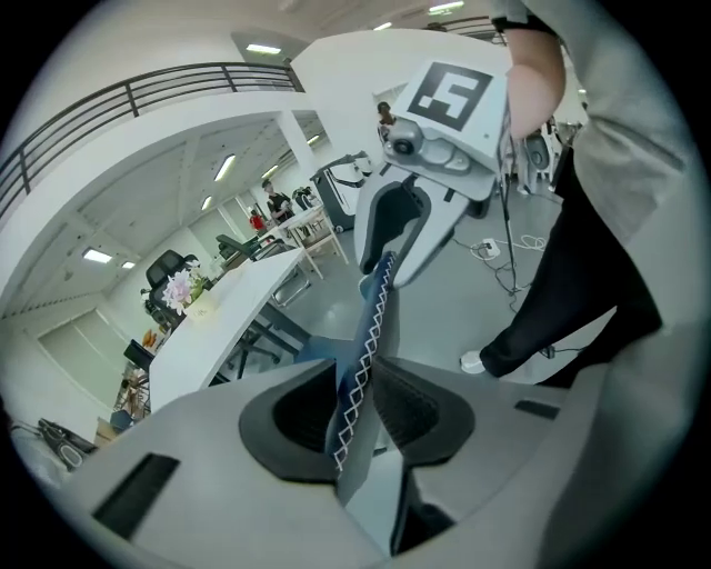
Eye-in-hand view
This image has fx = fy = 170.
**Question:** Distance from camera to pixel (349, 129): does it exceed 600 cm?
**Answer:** no

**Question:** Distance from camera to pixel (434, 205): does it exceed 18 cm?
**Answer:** no

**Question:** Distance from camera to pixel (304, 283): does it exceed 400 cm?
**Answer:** no

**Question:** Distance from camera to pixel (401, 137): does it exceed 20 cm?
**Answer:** no

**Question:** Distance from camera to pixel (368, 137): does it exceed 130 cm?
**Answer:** yes

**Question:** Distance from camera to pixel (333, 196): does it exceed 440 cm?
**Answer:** no

